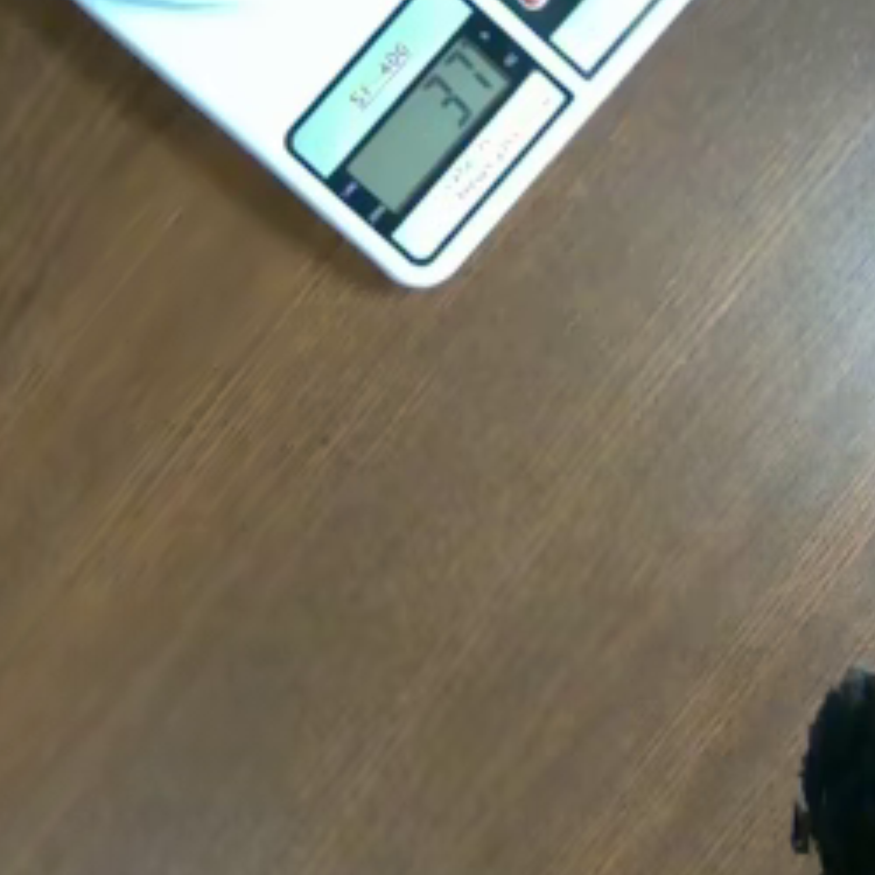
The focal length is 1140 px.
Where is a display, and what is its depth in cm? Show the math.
Location: (453, 96)
Edge pixels: (373, 190), (488, 58)
Size in the image = sqrt((488 - 373)**2 + (190 - 58)**2) = 175 px
Actual size ~ 5.1 cm
Distance from the camera = focal length * actual size / size in the image = 1140 * 5.1 / 175 = 33.2 cm
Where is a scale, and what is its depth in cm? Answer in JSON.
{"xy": [400, 19], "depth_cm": 32.6}
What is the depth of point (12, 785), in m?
0.34
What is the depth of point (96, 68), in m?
0.35
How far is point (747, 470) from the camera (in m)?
0.34
